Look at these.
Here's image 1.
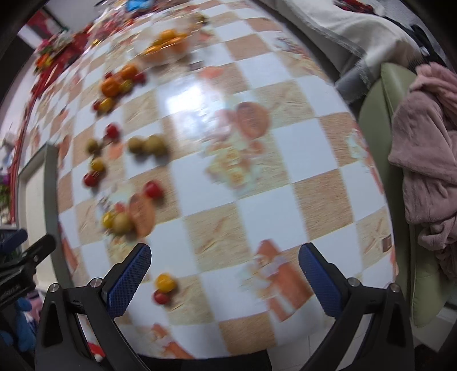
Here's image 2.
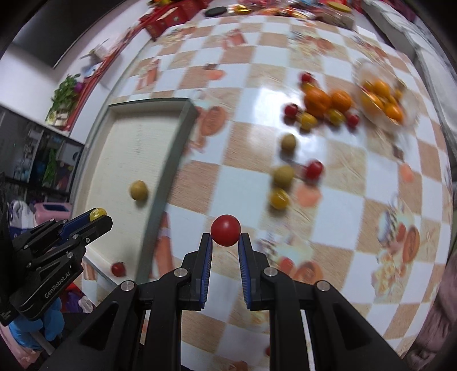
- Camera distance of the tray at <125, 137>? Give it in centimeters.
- It's about 27.8 centimeters away.
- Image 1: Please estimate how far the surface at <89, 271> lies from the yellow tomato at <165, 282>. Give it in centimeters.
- Looks like 16.4 centimeters.
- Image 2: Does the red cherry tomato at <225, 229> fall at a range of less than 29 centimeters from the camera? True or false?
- true
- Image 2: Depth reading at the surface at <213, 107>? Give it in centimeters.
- I'd say 24.4 centimeters.
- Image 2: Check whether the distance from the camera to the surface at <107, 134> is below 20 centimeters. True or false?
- false
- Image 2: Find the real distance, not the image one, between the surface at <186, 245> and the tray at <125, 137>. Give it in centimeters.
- It's about 22.6 centimeters.
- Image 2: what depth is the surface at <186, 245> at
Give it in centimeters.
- It's about 21.8 centimeters away.
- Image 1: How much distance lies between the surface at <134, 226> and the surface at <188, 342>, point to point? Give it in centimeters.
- roughly 18.3 centimeters
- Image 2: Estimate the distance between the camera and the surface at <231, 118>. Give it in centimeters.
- Looks like 23.2 centimeters.
